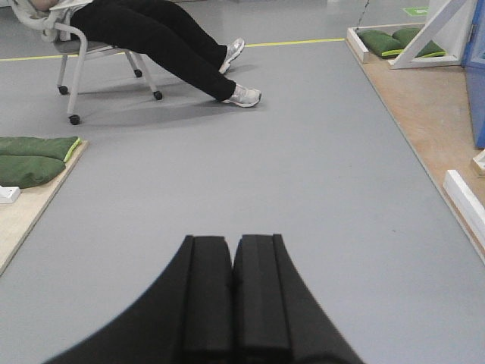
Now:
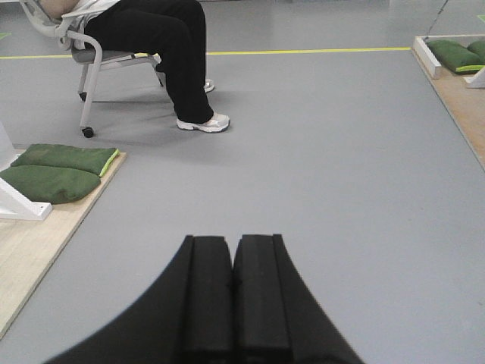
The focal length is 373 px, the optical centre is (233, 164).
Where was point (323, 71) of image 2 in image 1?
[268, 61]
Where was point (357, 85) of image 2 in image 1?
[298, 72]
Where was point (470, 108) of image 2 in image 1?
[392, 85]
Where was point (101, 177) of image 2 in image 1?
[65, 163]
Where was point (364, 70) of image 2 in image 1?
[304, 59]
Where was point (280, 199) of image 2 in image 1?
[232, 169]
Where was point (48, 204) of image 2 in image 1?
[17, 188]
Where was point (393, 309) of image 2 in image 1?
[327, 242]
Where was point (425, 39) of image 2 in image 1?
[356, 30]
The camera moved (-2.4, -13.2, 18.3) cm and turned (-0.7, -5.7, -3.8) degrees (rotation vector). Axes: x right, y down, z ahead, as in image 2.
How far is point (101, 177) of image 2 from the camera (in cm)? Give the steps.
Match in image 1: (65, 163)
Lens distortion: small
Without the rotation = (65, 163) rotated by (0.7, 5.7, 3.8) degrees = (108, 149)
Shift in y = 149 - 177 = -28 px
Pixels from centre = 149 - 164 = -15 px
Depth = (focal length * move down - pixels from centre * move ahead) / shift = (373 * (-13.2) - (-15) * 18.3) / (-28) = (-4923.6 - (-274.5)) / (-28) = -4649.1 / (-28) = 166.0 cm
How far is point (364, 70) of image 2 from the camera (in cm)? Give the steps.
Match in image 1: (304, 59)
Lens distortion: small
Without the rotation = (304, 59) rotated by (0.7, 5.7, 3.8) degrees = (351, 58)
Shift in x = 351 - 364 = -13 px
Pixels from centre = 351 - 233 = 118 px
Depth = (focal length * move right - pixels from centre * move ahead) / shift = (373 * (-2.4) - 118 * 18.3) / (-13) = (-895.2 - 2159.4) / (-13) = -3054.6 / (-13) = 235.0 cm
